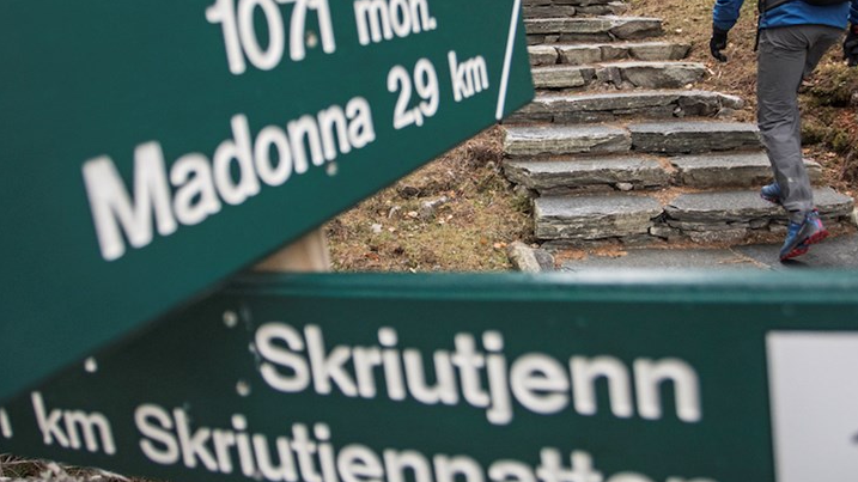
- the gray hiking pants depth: 10.8 feet
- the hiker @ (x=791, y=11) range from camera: 10.6 feet
